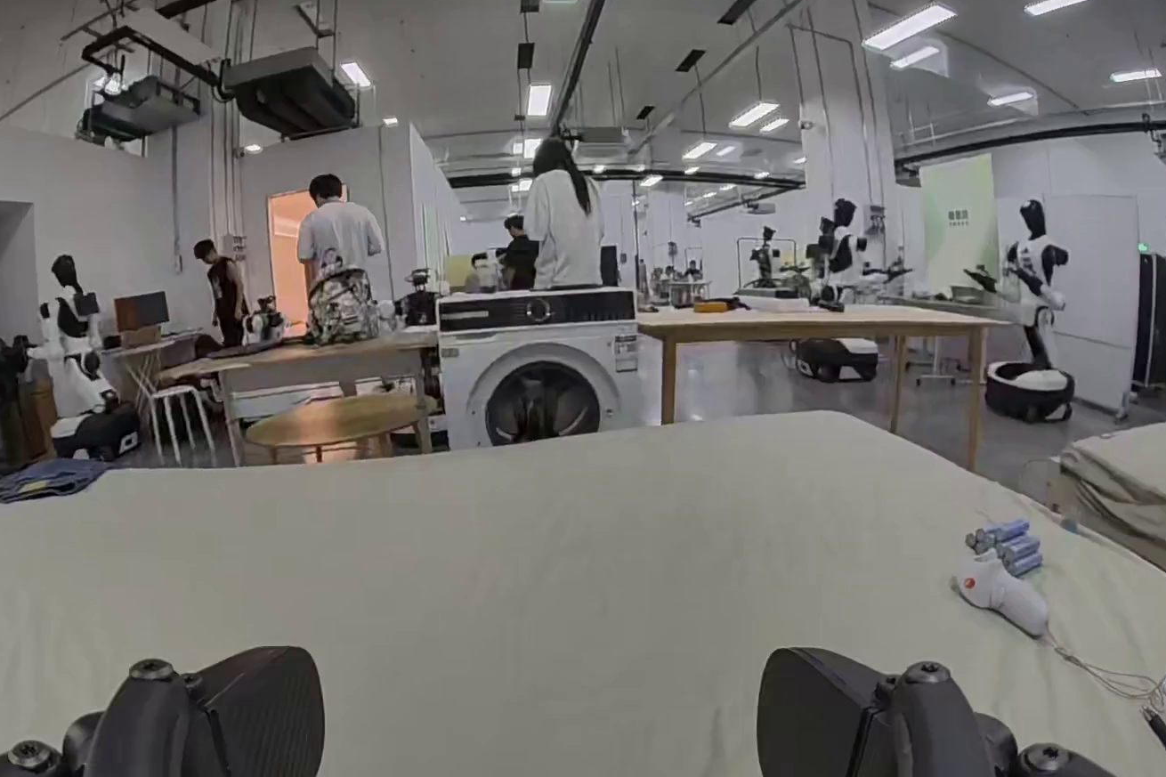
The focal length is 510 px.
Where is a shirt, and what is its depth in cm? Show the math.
Location: (565, 233)
Opposite edges: (527, 229), (601, 229)
Span in the image = 601 − 527 = 74 px
Real span ≈ 37.2 cm
Distance from the camera = focal length × real span / span in the image = 510 × 37.2 / 74 = 256.4 cm
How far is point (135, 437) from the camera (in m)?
3.01
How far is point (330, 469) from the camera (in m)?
0.92
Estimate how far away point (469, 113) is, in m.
7.72
